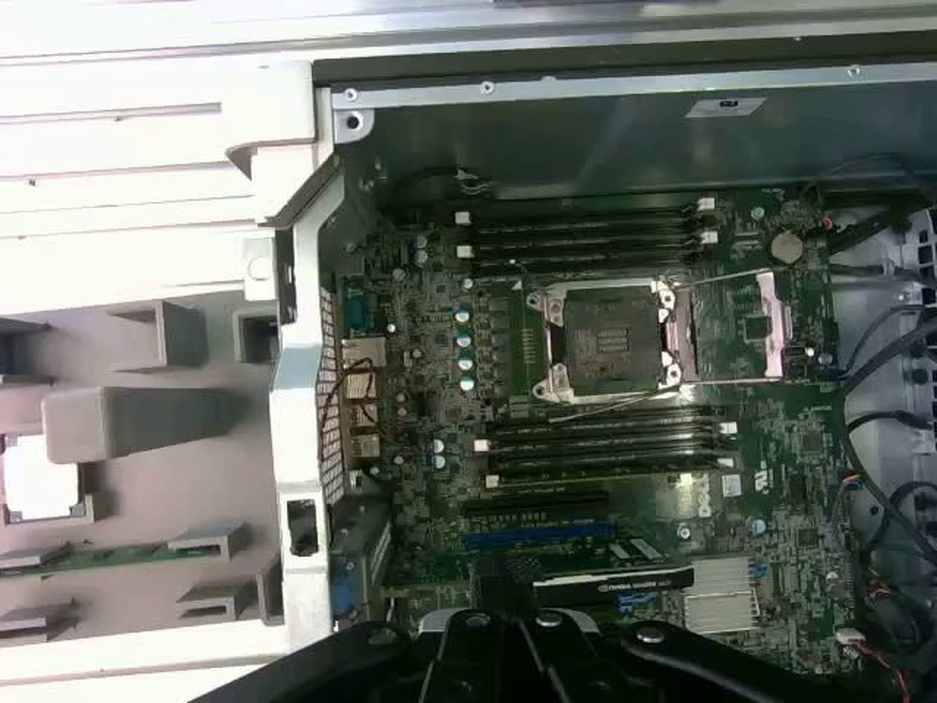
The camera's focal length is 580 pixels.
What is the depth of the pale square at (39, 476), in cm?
35.9
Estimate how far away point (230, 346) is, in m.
0.37
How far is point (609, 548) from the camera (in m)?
0.32
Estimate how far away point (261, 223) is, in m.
0.22
